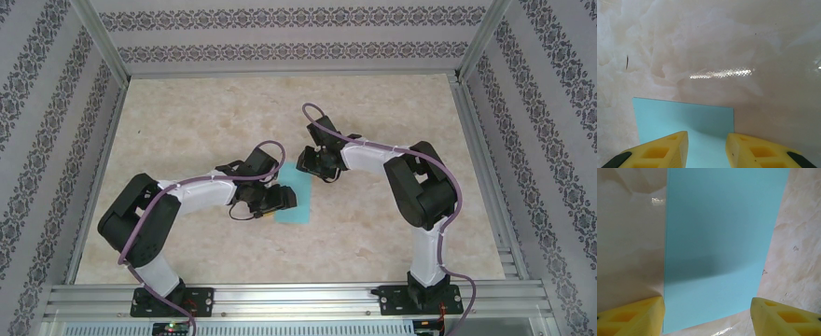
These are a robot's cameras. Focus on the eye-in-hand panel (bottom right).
[request] What's the distance to the point at x=711, y=274 from the camera position?
[reply] Around 10.7 centimeters
[request] Range to the paper at pixel x=719, y=238?
[reply] Around 9.9 centimeters
[request] Check whether the distance from the camera to the point at x=632, y=218 is below 3 centimeters. Yes or no?
[reply] No
[request] Determine whether the point at x=664, y=297 is positioned farther from the camera than the point at x=801, y=286. Yes or no?
[reply] No
